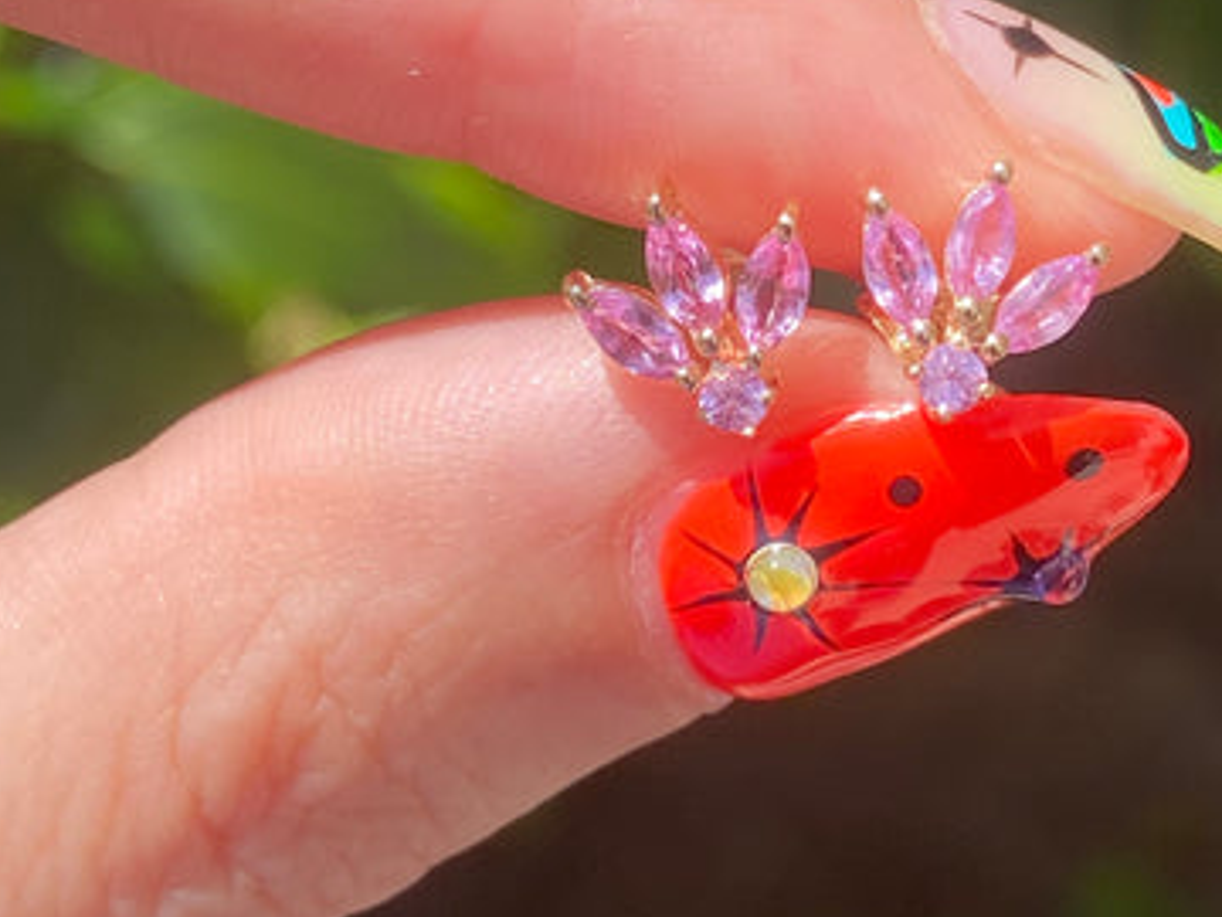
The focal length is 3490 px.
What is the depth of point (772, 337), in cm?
12.8
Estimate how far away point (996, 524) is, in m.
0.130
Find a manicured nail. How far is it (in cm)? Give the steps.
Position in the image: (904, 531)
Edges: (667, 606), (1182, 436)
Apparent size = √((1182 − 667)² + (606 − 436)²) = 542 px
Actual size ≈ 2.0 cm
Depth = focal length × actual size / apparent size = 3490 × 2.0 / 542 = 12.9 cm
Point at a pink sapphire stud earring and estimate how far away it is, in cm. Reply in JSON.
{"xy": [965, 293], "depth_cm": 12.9}
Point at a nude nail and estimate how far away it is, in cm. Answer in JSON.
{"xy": [1138, 144], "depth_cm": 13.3}
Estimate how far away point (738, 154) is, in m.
0.133
